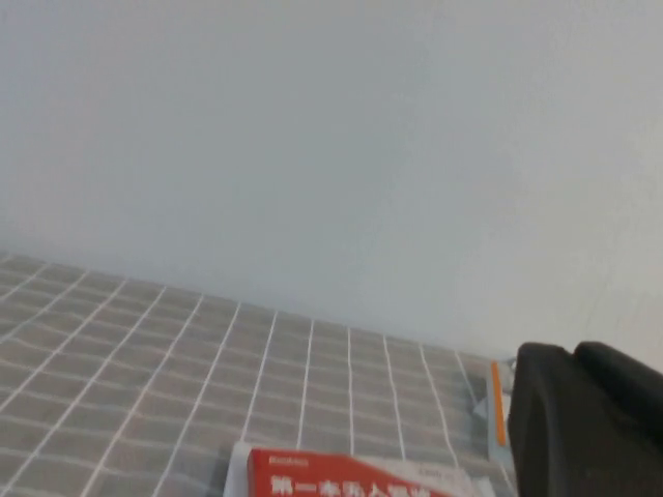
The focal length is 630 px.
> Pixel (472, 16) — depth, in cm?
~62.6 cm
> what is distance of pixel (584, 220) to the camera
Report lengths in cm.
~69.6 cm
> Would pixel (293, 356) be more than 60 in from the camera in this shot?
no
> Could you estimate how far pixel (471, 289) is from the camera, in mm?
~738 mm
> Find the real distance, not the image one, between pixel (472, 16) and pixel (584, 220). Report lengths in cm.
~25.2 cm
